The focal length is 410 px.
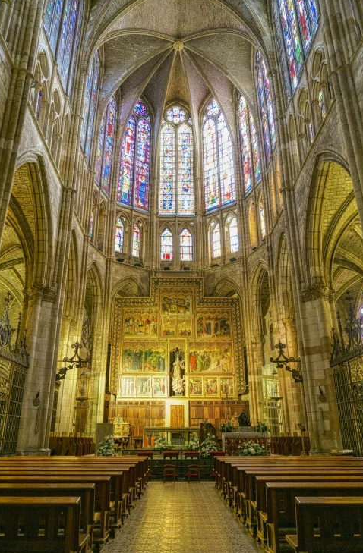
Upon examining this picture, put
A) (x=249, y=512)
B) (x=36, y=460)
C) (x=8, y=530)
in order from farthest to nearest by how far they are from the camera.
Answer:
(x=36, y=460) > (x=249, y=512) > (x=8, y=530)

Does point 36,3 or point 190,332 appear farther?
point 190,332

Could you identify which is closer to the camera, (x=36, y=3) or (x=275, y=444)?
(x=36, y=3)

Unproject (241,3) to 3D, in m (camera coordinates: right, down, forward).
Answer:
(3.60, -16.50, 24.90)

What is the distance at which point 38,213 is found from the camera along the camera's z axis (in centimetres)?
1676

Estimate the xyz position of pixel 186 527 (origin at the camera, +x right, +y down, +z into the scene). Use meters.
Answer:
(0.08, 4.09, 6.67)

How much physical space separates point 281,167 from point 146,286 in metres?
14.3

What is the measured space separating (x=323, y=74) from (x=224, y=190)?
15957 mm

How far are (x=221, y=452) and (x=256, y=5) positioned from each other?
23866mm

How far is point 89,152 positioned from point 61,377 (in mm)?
14650

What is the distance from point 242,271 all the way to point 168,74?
17.3m

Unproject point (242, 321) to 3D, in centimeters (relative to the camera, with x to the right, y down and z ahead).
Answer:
(407, 298, 2732)

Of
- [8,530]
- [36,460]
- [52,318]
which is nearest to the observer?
[8,530]

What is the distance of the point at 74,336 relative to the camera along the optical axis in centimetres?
2145

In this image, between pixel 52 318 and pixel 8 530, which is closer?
pixel 8 530

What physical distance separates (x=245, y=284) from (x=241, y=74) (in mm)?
15054

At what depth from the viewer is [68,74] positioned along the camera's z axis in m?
20.4

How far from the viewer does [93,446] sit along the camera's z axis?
63.2 feet

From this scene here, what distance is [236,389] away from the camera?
25878 mm

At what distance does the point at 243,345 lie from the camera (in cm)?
2680

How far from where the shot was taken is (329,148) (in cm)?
1443

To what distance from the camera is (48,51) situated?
16.7 meters

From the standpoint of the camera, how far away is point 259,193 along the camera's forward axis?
27.1 m
